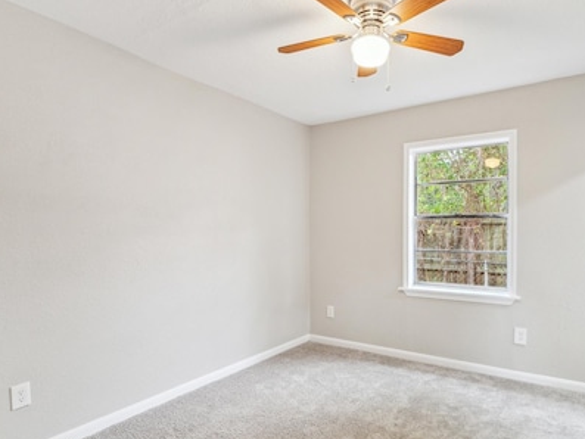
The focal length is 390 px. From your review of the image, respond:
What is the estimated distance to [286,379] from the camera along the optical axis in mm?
3257

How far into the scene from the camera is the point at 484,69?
278cm

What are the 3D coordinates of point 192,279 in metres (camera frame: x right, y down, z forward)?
(-0.77, 0.48, 3.17)

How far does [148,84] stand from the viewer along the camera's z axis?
2911mm

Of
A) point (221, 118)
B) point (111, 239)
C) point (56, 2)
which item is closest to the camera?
point (56, 2)

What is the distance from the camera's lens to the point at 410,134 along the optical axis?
3.71 metres

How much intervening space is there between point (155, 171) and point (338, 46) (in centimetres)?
155

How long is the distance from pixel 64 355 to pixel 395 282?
2.73 m

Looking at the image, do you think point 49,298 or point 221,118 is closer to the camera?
point 49,298

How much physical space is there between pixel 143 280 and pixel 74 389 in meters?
0.75

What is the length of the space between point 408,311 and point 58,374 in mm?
2787

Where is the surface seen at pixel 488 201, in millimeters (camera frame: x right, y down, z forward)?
(1775, -166, 3326)

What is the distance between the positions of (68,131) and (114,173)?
344mm

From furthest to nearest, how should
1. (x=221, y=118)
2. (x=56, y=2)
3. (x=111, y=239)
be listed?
(x=221, y=118)
(x=111, y=239)
(x=56, y=2)

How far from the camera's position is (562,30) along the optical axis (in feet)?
7.16

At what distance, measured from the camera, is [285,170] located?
4.12 meters

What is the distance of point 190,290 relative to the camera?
316cm

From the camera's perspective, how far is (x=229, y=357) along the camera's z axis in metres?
3.44

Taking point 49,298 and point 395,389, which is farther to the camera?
point 395,389

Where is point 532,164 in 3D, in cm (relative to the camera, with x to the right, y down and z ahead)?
(198, -45, 300)

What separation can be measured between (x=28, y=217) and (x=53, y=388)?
3.22ft

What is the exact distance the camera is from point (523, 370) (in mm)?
2984
